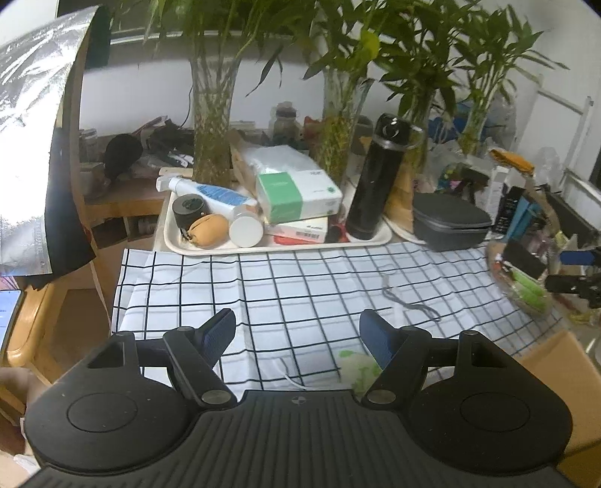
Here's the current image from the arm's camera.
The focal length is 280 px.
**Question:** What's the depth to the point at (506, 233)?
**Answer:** 64.7 centimeters

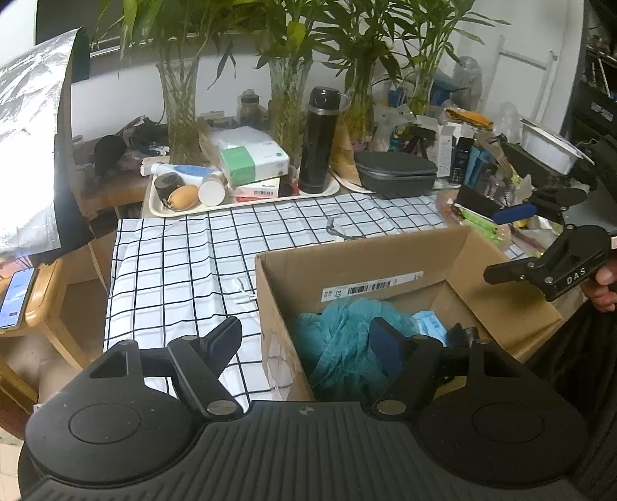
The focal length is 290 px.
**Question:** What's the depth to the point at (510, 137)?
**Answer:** 80.4 centimeters

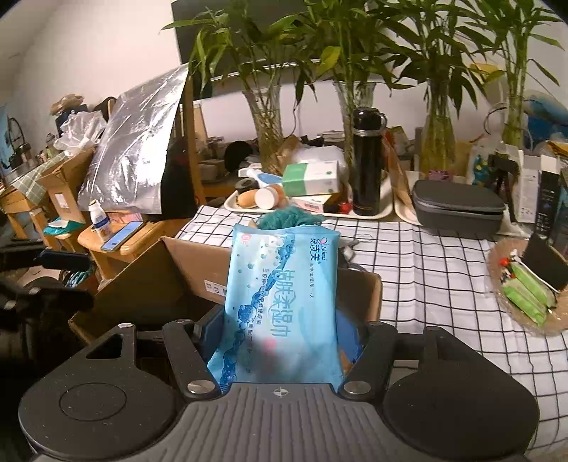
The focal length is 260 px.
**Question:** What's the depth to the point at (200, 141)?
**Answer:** 130.5 centimeters

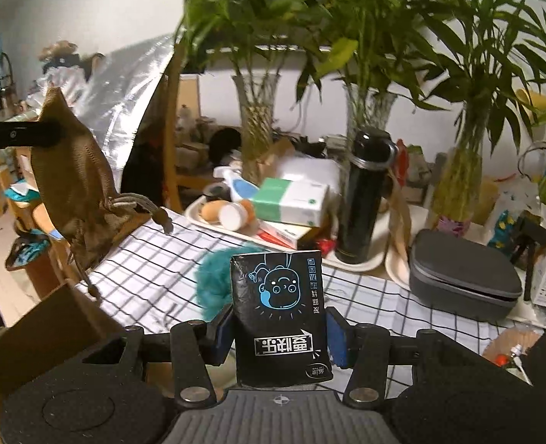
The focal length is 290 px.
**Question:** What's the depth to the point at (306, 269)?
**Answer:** 12.7 centimeters

